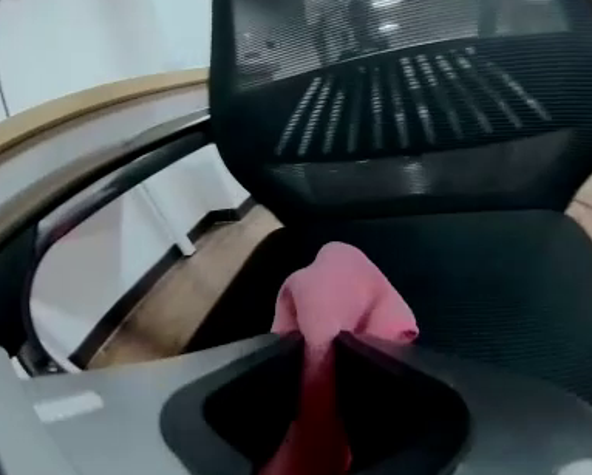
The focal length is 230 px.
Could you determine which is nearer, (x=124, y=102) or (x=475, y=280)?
(x=475, y=280)

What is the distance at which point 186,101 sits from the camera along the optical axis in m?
0.39

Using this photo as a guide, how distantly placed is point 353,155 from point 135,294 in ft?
4.51

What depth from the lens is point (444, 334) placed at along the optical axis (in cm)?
18.0

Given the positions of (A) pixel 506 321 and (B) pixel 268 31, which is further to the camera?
(B) pixel 268 31

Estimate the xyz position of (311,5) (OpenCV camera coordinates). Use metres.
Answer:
(0.010, -0.280, 0.207)

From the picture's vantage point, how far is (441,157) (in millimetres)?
229

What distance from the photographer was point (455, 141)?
20.9 centimetres

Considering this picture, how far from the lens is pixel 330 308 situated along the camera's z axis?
0.369 ft

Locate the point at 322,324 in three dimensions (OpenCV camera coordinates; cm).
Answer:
(1.2, 4.1, 10.8)

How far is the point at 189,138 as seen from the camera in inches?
10.90

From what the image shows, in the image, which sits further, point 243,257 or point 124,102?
point 243,257

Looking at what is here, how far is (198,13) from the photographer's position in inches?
43.30

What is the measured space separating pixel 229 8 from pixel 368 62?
22.9 cm

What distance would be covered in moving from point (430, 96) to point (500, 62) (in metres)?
0.08

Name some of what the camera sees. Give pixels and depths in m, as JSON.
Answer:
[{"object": "red-pink cloth", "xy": [326, 307], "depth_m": 0.113}]

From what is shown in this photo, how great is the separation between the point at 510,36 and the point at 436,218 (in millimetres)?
240

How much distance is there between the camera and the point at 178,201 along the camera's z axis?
1.42 meters
